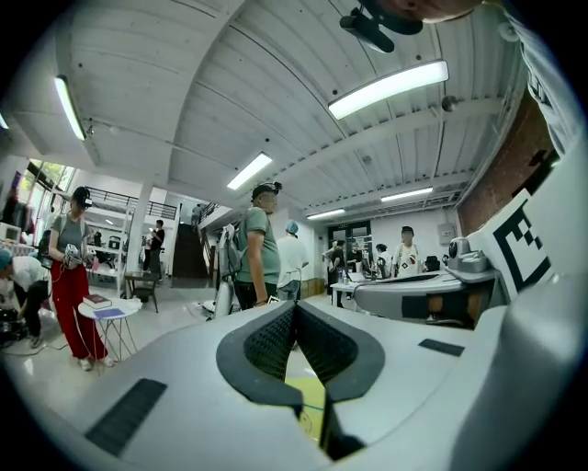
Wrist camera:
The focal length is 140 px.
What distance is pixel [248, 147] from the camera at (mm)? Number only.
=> 2145
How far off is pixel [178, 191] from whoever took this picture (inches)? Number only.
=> 121.1
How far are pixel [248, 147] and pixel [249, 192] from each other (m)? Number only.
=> 1.695
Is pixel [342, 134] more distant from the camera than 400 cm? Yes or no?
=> no
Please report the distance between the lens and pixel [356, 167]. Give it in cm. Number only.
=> 263.3
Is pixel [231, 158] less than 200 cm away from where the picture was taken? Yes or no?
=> no
